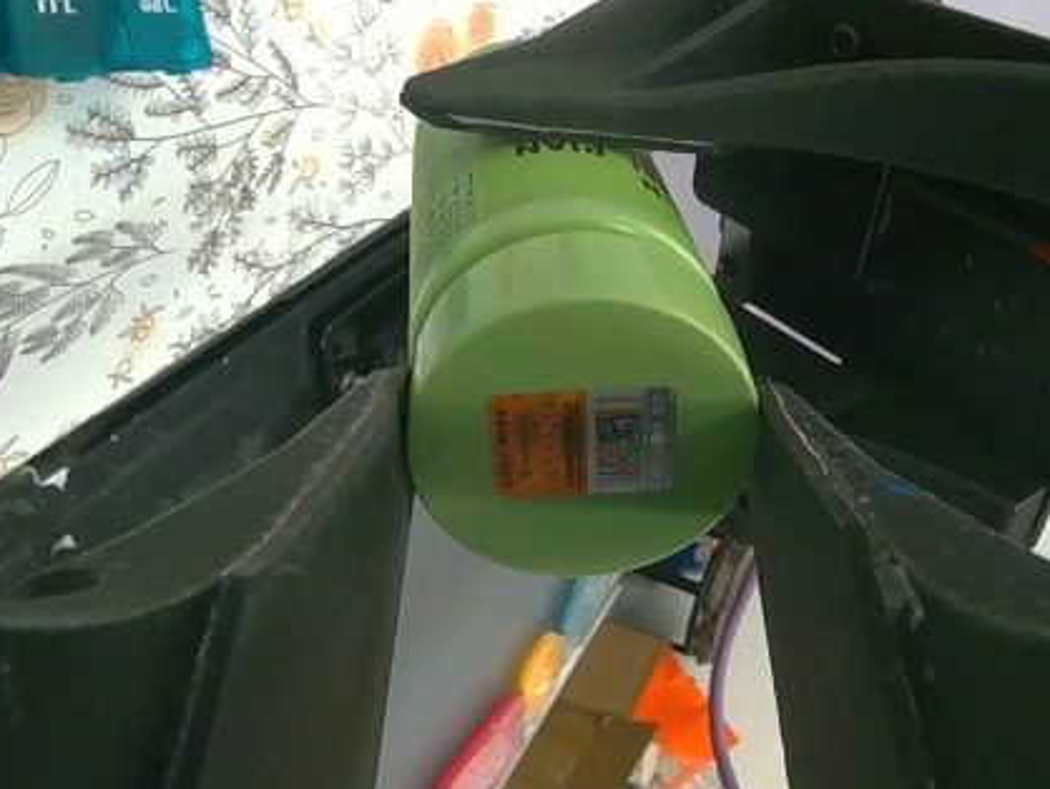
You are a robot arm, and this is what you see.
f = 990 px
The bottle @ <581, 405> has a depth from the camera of 13.1 centimeters.
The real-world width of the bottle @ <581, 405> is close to 4.5 centimeters.
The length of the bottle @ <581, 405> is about 6.8 centimeters.
